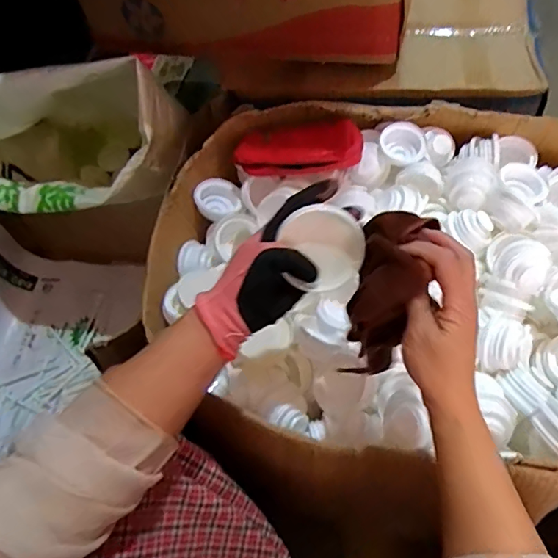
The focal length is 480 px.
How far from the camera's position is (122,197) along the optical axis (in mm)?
788

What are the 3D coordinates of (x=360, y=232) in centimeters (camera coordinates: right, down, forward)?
(7.5, -4.3, 43.2)

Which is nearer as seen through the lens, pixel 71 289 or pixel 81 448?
pixel 81 448

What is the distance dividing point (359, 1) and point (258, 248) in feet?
1.659

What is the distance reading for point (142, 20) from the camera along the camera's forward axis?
0.783 m

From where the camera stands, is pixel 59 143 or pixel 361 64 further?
pixel 59 143

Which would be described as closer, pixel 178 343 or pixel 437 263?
pixel 437 263

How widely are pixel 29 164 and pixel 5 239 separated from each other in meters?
0.193

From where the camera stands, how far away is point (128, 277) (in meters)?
1.042

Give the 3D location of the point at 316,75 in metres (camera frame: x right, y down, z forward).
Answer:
(0.071, -0.387, 0.879)

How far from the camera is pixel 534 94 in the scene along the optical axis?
2.438 feet

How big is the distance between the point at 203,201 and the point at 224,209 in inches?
1.32

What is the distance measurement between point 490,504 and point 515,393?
0.871 feet

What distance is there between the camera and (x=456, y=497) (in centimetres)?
34.4

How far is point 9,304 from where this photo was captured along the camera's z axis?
98.4 cm

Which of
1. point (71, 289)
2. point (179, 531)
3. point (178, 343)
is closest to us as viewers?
point (178, 343)

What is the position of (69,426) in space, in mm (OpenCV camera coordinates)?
(-162, 114, 394)

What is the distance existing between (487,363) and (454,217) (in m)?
0.208

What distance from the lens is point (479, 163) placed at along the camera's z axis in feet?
2.234

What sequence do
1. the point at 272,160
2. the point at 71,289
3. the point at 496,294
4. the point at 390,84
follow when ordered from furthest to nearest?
the point at 71,289, the point at 390,84, the point at 272,160, the point at 496,294

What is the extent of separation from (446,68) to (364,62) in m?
0.157

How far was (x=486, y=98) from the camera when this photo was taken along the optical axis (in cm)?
75.9

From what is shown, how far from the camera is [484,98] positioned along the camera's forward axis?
29.96 inches
